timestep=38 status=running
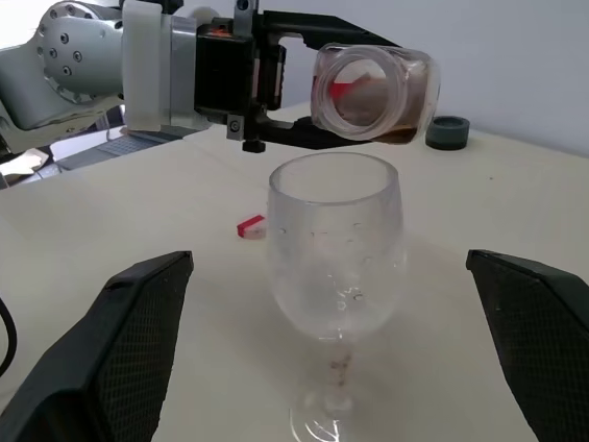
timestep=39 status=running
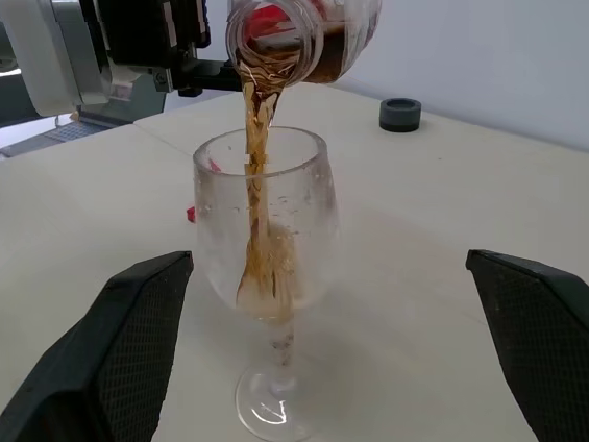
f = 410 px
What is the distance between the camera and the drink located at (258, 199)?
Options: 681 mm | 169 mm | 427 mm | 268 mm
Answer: 169 mm
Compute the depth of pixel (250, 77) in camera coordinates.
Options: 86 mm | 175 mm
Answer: 175 mm
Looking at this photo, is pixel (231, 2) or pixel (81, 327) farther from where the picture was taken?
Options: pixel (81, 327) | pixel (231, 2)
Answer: pixel (231, 2)
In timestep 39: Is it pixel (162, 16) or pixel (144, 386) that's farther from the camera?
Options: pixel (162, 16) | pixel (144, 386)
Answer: pixel (162, 16)
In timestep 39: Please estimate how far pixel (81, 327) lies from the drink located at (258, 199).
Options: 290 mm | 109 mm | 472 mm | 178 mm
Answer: 109 mm
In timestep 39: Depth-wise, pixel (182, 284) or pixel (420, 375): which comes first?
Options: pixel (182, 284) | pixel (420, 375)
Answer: pixel (182, 284)
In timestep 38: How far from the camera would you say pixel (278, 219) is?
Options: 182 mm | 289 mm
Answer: 182 mm
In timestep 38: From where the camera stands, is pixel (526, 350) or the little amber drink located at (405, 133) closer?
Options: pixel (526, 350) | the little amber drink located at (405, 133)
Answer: pixel (526, 350)
